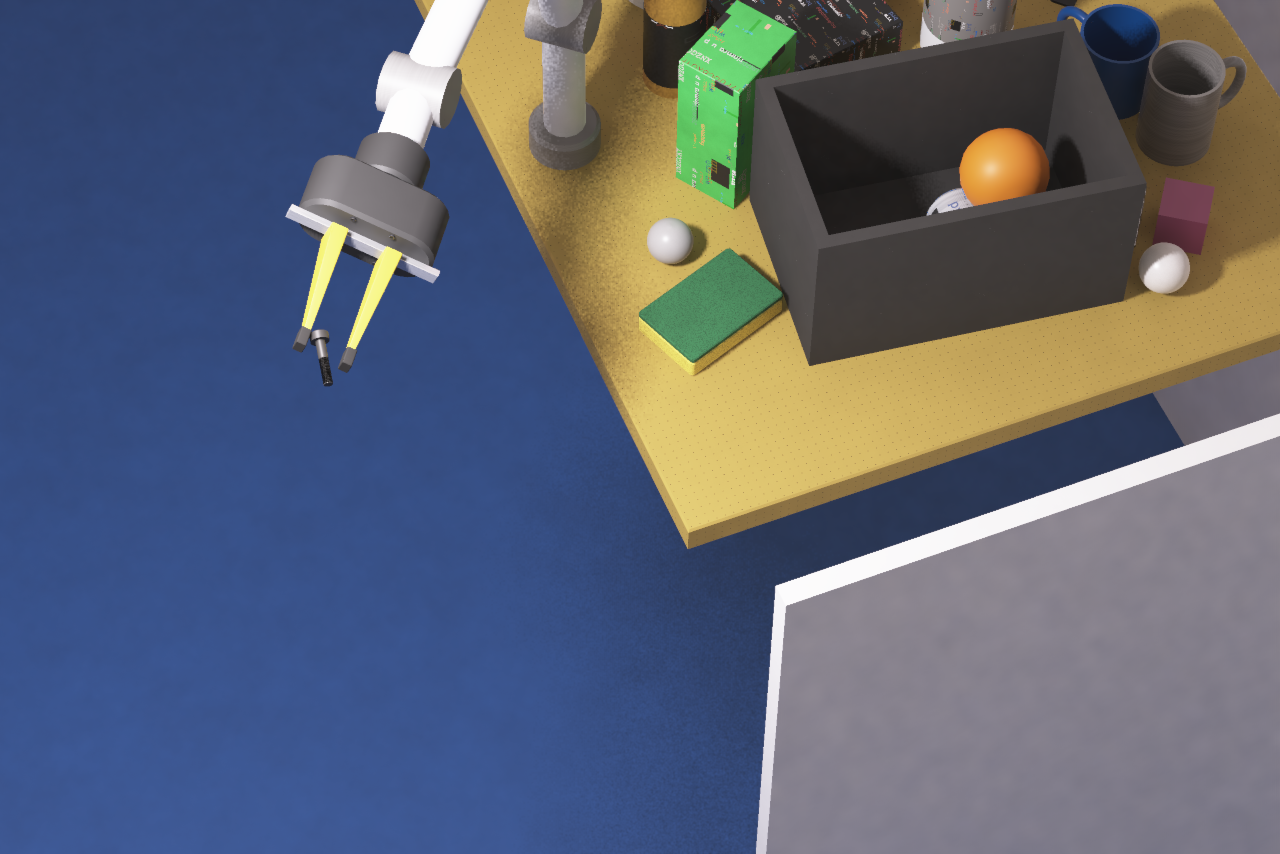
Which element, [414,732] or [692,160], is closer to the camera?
[692,160]

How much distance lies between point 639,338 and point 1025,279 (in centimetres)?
35.2

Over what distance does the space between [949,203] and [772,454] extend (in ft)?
0.97

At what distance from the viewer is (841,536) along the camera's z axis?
4179mm

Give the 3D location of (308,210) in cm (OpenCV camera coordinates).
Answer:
(-26.4, -17.2, 278.4)

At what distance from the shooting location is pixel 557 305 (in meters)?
4.38

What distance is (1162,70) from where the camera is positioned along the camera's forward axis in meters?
3.29

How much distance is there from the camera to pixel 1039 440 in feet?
13.99

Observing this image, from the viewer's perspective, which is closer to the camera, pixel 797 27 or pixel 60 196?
pixel 797 27

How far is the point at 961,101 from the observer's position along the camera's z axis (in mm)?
3219

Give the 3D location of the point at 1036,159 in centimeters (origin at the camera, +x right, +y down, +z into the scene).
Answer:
(35.6, -24.0, 314.4)

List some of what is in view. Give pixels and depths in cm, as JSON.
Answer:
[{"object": "cube", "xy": [1184, 215], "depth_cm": 321.1}, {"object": "box", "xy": [726, 99], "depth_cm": 315.3}]

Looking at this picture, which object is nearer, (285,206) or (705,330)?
(705,330)

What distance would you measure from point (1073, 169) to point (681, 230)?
369mm

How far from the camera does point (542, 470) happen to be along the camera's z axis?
4.23 meters

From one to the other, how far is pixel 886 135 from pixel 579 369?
3.762 ft

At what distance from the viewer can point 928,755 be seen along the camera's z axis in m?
3.09

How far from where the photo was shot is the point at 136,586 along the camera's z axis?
412.9 cm
